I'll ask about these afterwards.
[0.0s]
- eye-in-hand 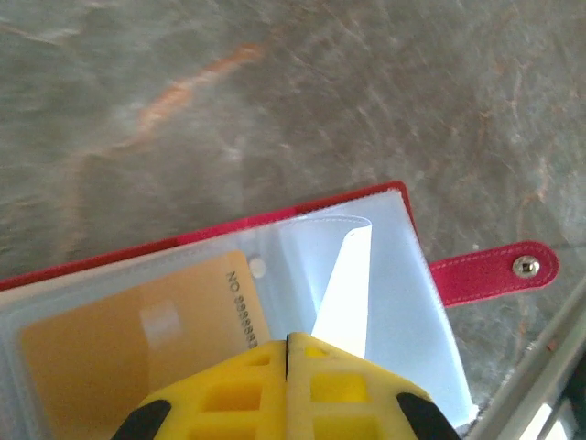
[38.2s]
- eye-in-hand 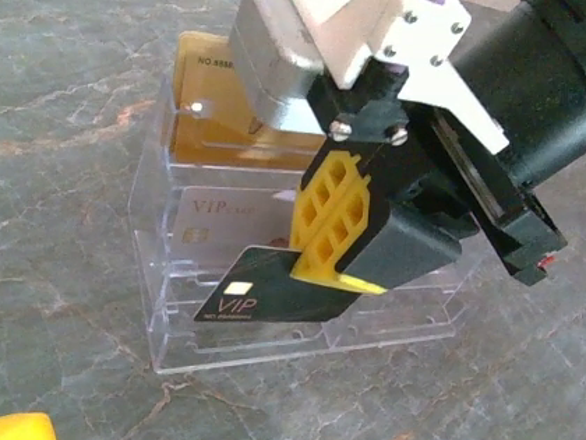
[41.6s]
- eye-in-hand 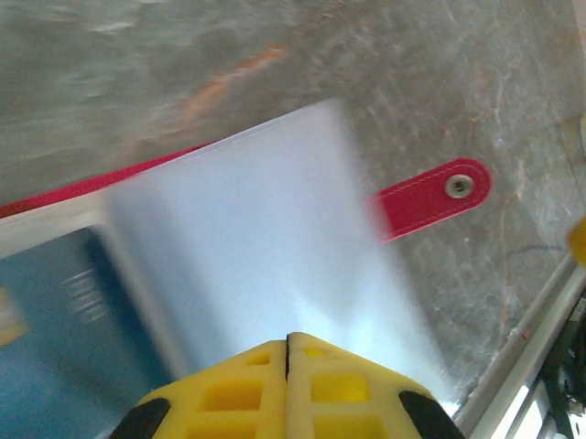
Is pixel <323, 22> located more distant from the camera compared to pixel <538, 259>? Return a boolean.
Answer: false
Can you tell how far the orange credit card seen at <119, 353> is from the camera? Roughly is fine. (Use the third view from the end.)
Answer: approximately 8 cm
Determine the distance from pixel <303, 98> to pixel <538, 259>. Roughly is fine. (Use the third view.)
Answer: approximately 25 cm
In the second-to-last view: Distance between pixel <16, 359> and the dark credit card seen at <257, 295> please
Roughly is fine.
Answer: approximately 11 cm
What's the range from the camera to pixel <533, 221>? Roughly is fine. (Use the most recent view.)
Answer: approximately 28 cm
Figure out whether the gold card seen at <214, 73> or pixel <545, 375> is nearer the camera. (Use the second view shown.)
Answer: the gold card seen at <214, 73>
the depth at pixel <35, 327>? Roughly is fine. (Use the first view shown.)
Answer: approximately 8 cm
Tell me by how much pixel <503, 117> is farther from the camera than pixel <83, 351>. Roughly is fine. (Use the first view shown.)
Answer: approximately 15 cm
